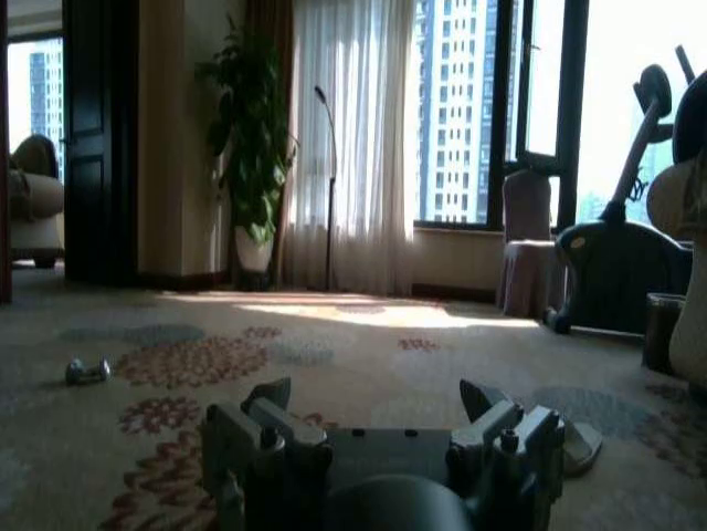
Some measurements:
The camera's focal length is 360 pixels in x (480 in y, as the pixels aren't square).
- Tell me the distance between the spot at <515, 335> and the spot at <27, 438>. Report lengths in meters. Answer in a sentence.
- They're about 2.07 metres apart.
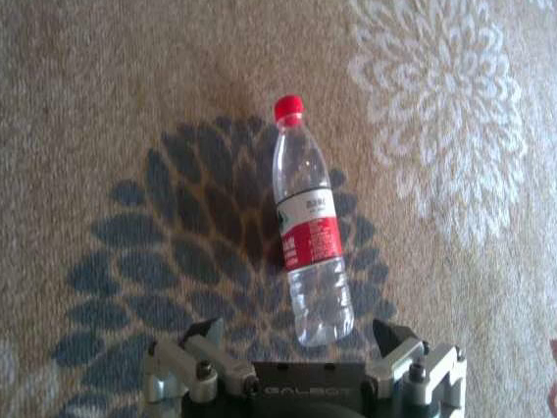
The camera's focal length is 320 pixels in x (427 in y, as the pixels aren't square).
- Tell me the distance between the spot at <409, 214> and the spot at <468, 330>. Report lengths in meters. Answer in a sentence.
- They're about 0.16 metres apart.
